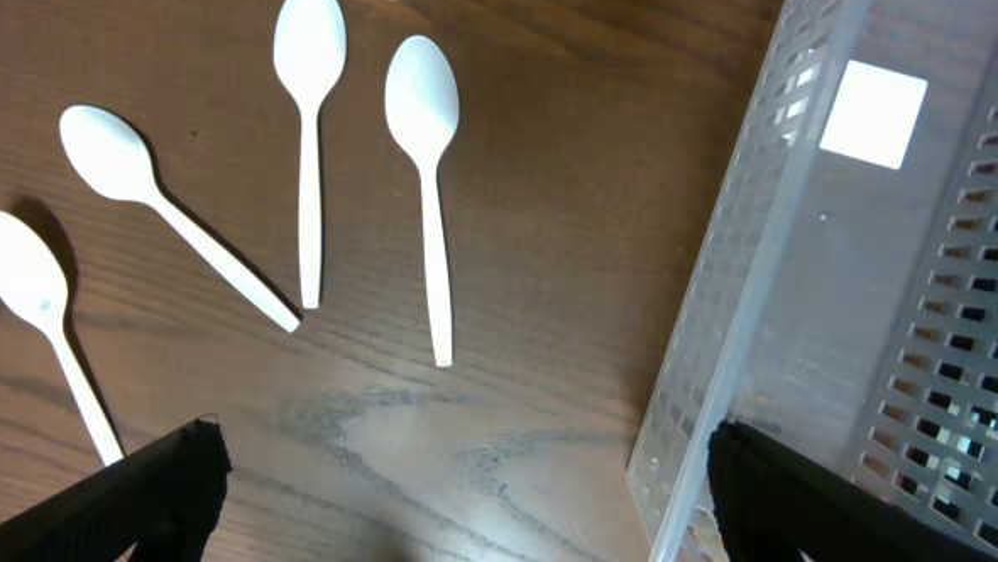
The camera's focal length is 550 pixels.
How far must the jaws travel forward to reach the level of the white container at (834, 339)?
16.0 cm.
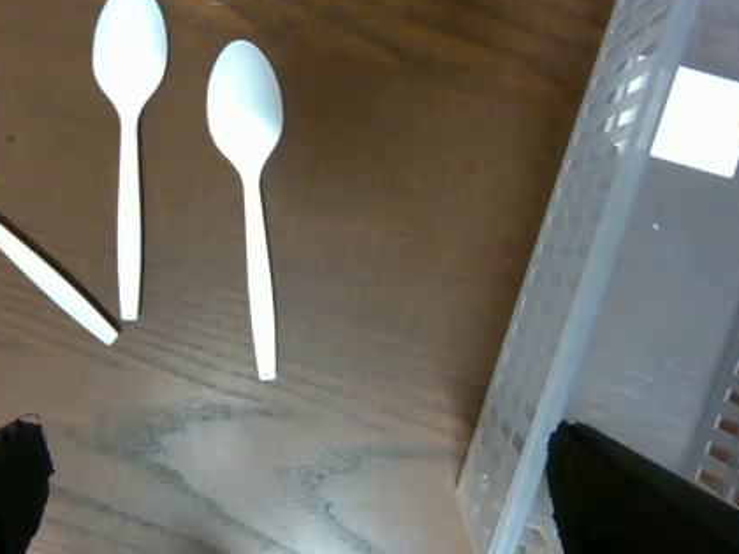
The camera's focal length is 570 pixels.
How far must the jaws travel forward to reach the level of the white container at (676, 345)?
16.1 cm.
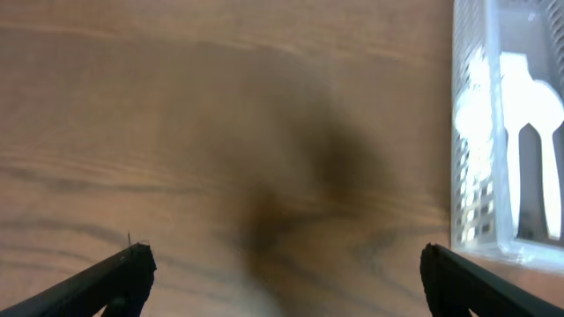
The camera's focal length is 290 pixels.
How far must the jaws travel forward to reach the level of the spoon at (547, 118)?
20.6 cm.
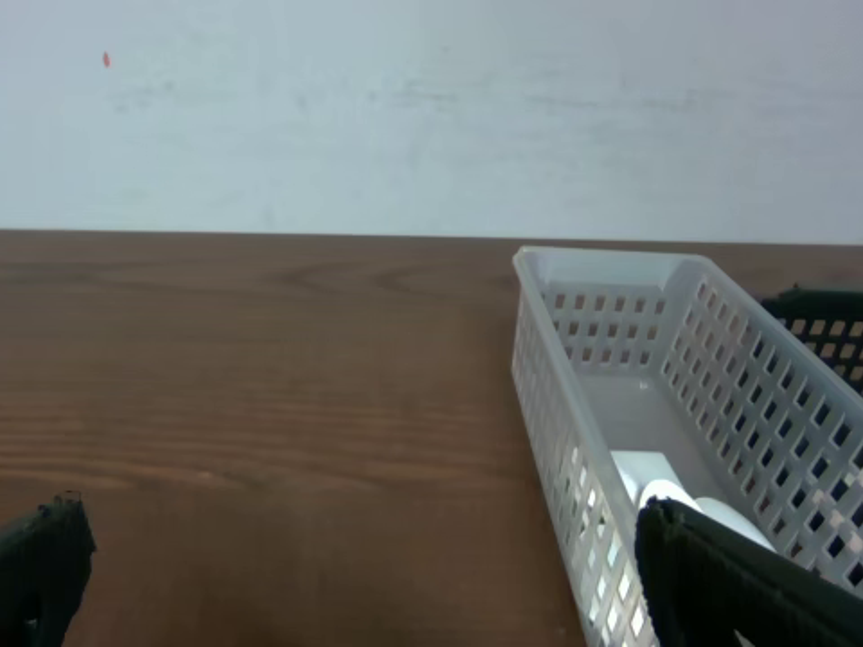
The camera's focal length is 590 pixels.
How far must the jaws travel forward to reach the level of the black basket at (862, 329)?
24.6 cm.
